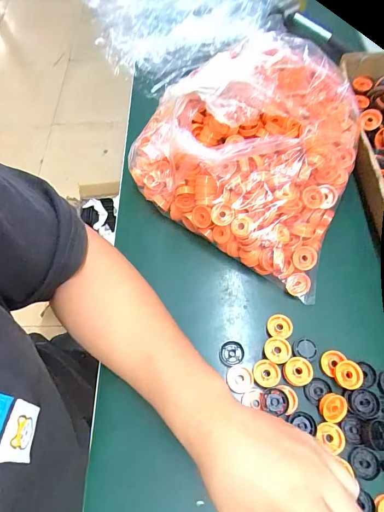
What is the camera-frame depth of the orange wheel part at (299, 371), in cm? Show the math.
Opposite edges: (283, 371), (313, 371)
True size across the line of sight ≈ 3.0 cm
Size in pixels = 313 − 283 = 30 px
Focal length ≈ 330 px
Depth = focal length × true size ÷ size in pixels = 330 × 3.0 ÷ 30 = 33.0 cm
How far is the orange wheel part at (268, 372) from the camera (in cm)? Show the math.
Opposite edges: (266, 359), (266, 388)
True size across the line of sight ≈ 2.9 cm
Size in pixels = 388 − 359 = 29 px
Depth = focal length × true size ÷ size in pixels = 330 × 2.9 ÷ 29 = 33.0 cm
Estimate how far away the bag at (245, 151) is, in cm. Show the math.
Opposite edges: (169, 86), (343, 194)
True size across the line of sight ≈ 24.2 cm
Size in pixels = √((343 − 169)² + (194 − 86)²) = 205 px
Depth = focal length × true size ÷ size in pixels = 330 × 24.2 ÷ 205 = 39.0 cm
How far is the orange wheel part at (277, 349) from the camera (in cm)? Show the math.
Opposite edges: (263, 350), (291, 350)
True size across the line of sight ≈ 2.9 cm
Size in pixels = 291 − 263 = 28 px
Depth = focal length × true size ÷ size in pixels = 330 × 2.9 ÷ 28 = 34.2 cm
